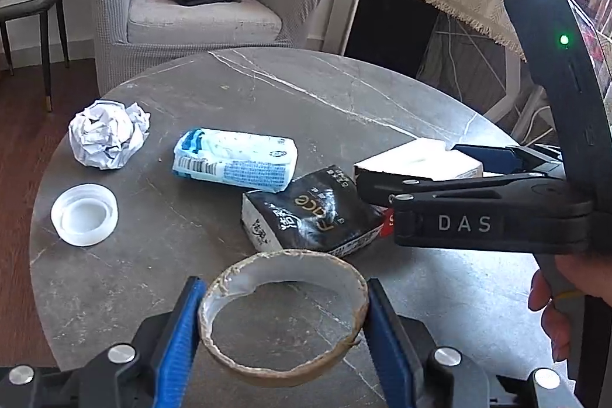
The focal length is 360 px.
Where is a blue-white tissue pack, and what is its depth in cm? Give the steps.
Location: (257, 162)
Edges: (174, 152), (294, 167)
Size in pixels = √((294 − 174)² + (167 − 152)²) = 121 px
Actual size ≈ 7.4 cm
Depth = focal length × actual size ÷ size in pixels = 360 × 7.4 ÷ 121 = 22.0 cm
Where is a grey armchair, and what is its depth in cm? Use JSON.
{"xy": [140, 32], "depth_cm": 89.9}
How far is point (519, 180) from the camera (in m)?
0.124
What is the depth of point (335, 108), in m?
0.335
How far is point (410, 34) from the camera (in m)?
1.540
